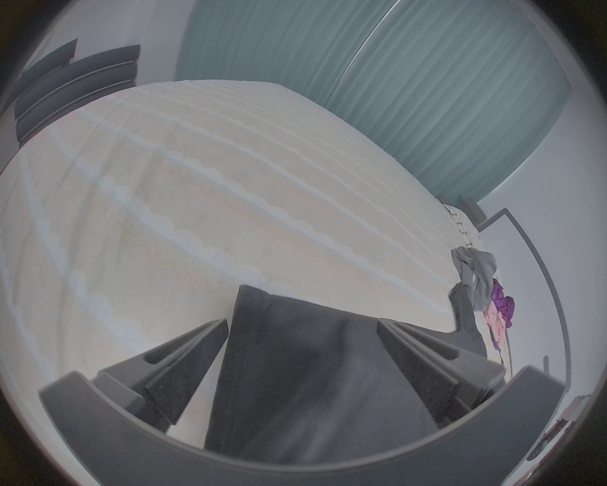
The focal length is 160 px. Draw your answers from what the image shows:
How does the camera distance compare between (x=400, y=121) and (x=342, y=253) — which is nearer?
(x=342, y=253)

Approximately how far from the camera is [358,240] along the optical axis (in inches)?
8.42

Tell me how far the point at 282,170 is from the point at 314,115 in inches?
20.61

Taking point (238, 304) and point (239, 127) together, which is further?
point (239, 127)

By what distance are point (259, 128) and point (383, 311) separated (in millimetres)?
353

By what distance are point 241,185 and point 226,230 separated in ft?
0.207

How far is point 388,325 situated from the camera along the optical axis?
0.269ft

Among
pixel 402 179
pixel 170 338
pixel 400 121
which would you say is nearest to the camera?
pixel 170 338

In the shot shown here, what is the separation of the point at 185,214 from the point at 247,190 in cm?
7.0

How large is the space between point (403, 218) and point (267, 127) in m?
0.356

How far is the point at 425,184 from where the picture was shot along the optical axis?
4.036ft

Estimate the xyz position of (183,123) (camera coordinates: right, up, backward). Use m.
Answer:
(-0.184, 0.185, -0.183)

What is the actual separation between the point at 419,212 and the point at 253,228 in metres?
0.543

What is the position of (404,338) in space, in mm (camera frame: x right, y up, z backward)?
(49, -46, -65)

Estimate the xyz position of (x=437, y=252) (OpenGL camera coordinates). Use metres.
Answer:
(0.359, -0.025, -0.364)

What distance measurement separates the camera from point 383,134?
1060 mm

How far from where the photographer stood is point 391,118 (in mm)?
953

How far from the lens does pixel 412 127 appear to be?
37.25 inches

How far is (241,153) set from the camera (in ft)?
0.654

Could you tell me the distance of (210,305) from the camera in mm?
99

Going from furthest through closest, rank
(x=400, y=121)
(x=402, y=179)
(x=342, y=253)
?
1. (x=400, y=121)
2. (x=402, y=179)
3. (x=342, y=253)

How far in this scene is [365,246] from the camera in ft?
0.703

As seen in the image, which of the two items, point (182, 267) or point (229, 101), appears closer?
point (182, 267)
